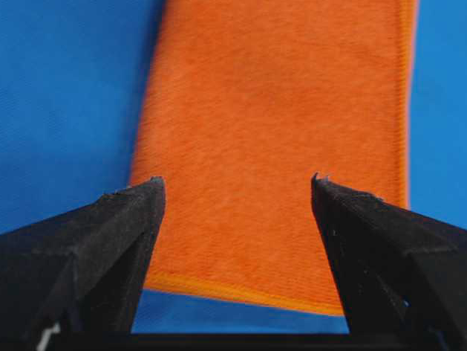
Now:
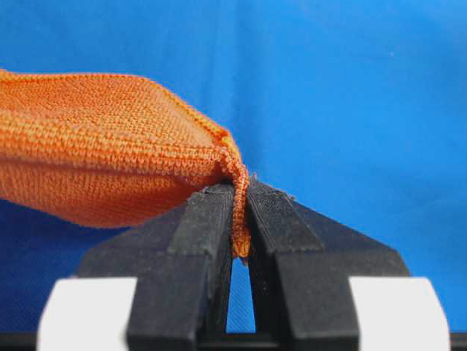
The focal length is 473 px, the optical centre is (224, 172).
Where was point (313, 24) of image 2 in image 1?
out of view
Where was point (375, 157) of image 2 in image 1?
out of view
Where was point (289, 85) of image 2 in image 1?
out of view
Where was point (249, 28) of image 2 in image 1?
out of view
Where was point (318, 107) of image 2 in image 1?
out of view
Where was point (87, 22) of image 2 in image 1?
out of view
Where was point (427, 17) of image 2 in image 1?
out of view
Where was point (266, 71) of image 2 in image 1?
out of view
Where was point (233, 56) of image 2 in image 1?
out of view
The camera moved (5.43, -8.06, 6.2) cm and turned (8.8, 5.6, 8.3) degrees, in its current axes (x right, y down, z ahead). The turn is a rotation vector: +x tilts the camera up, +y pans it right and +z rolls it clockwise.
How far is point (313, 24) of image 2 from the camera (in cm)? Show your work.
Match in image 1: out of view, so can't triangulate
Depth: about 33.1 cm
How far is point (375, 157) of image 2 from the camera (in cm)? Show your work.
Match in image 1: out of view, so can't triangulate
Depth: about 28.7 cm
